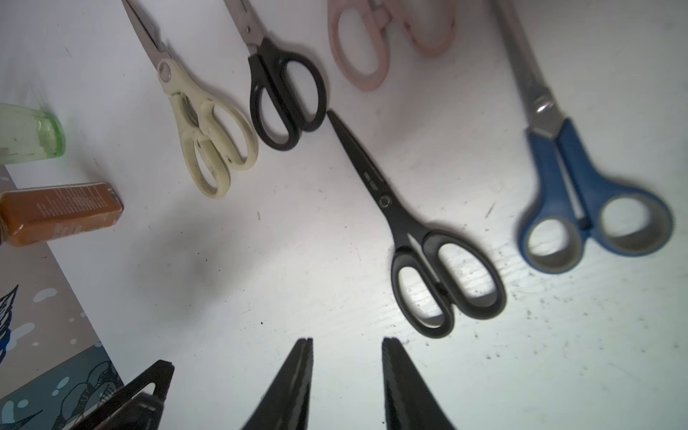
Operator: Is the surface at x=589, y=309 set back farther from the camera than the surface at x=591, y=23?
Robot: yep
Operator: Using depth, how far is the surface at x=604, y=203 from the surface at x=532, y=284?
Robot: roughly 6 centimeters
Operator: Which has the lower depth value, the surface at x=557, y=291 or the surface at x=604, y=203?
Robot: the surface at x=604, y=203
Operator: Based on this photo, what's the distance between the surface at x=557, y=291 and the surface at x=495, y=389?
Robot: roughly 8 centimeters
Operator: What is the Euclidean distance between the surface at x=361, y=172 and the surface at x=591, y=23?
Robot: roughly 14 centimeters
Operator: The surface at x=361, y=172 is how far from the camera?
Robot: roughly 17 centimeters
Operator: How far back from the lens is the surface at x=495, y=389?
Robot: roughly 17 centimeters
